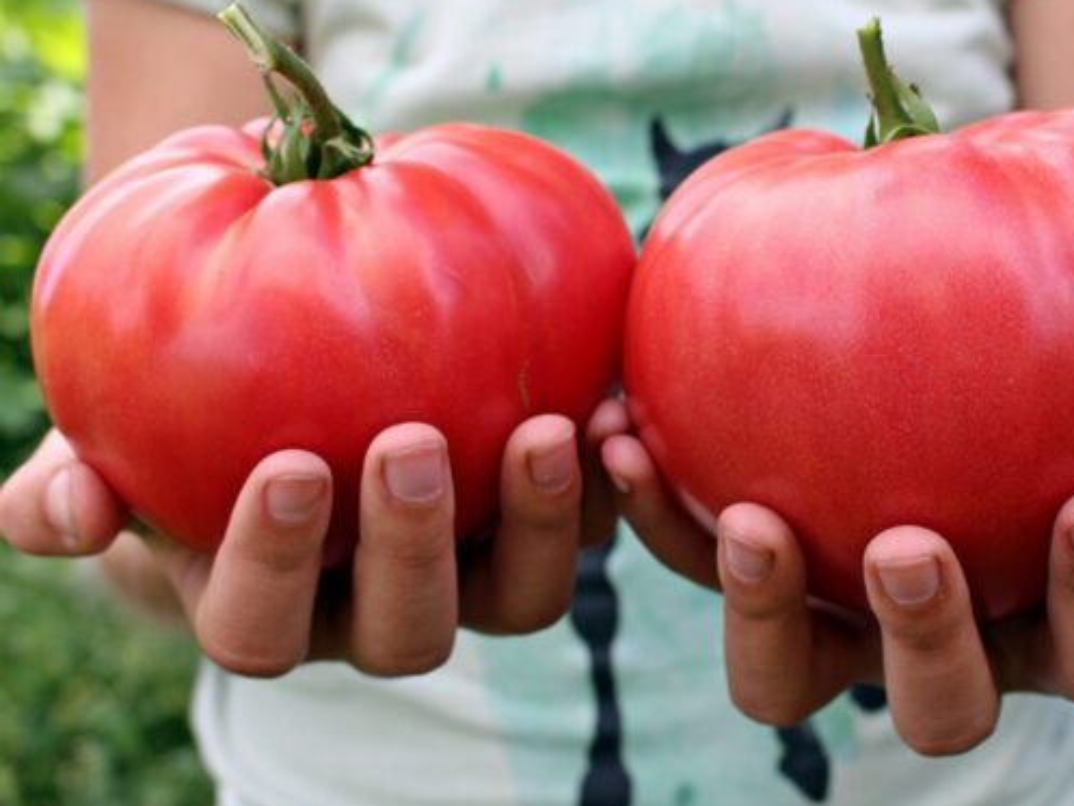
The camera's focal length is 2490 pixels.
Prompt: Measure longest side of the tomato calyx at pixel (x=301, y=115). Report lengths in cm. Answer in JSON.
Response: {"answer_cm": 3.6}

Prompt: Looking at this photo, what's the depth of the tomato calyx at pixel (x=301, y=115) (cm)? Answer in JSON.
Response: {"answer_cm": 44.9}

